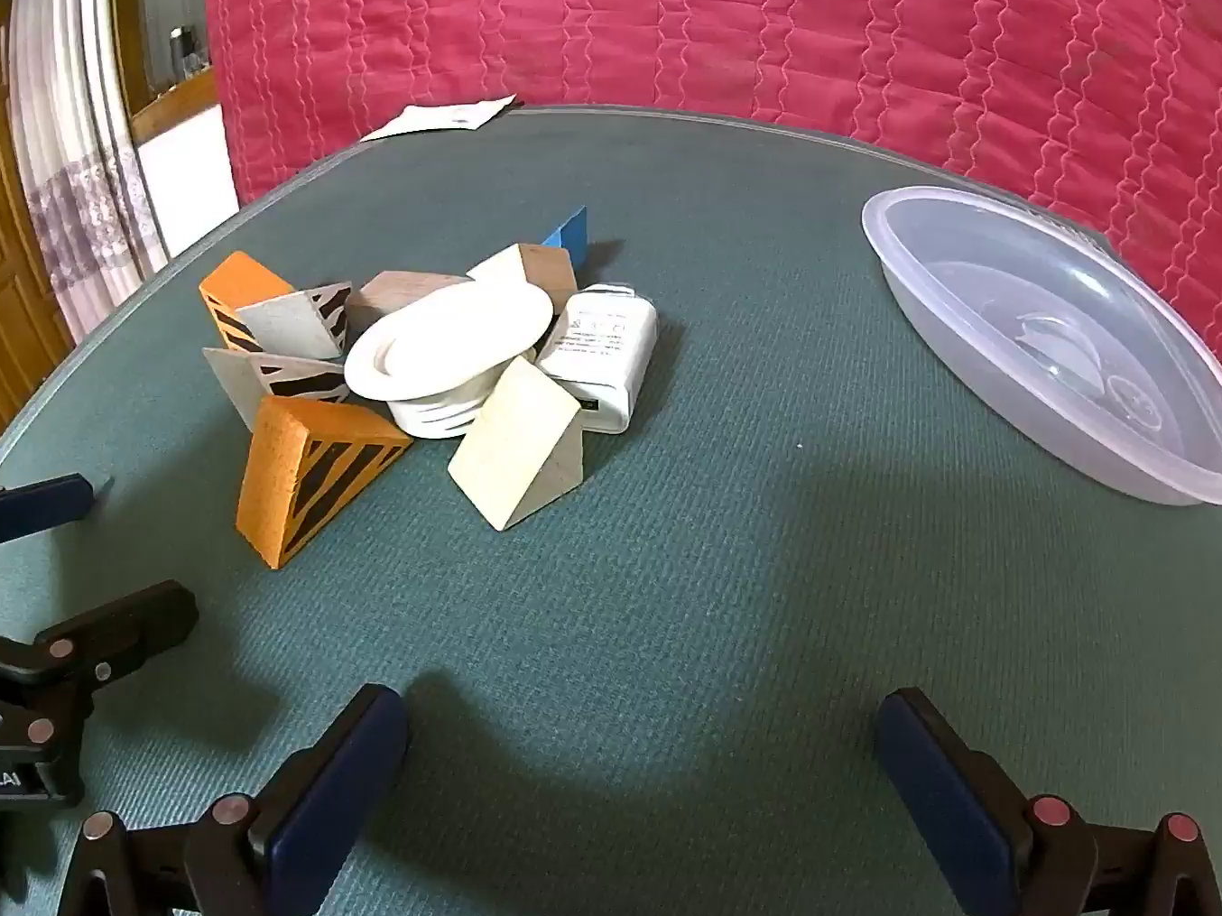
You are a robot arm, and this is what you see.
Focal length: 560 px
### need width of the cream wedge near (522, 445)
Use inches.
1.5 in

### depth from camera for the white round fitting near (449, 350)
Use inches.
5.8 in

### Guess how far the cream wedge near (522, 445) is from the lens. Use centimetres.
13.9 cm

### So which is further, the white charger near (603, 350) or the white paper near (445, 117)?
the white paper

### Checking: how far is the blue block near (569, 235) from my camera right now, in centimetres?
20.0 cm

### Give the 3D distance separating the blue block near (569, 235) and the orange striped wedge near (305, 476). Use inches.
5.5 in

